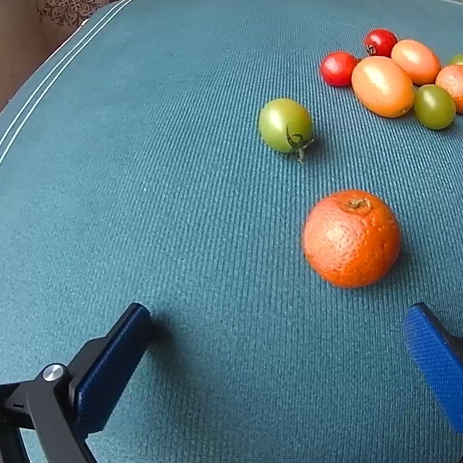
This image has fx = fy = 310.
Before I pick it up, is the orange fruit @ [352, 236] wider than 5.1 centimeters? Answer: nope
Estimate depth: the orange fruit @ [352, 236]. Use a full sentence. Answer: The z-distance from the camera to the orange fruit @ [352, 236] is 10.3 centimeters.
Q: distance between the orange fruit @ [352, 236] and the orange tomato @ [422, 65]? Use a full sentence. Answer: In the real scene, the orange fruit @ [352, 236] and the orange tomato @ [422, 65] are separated by 17.2 centimeters, point to point.
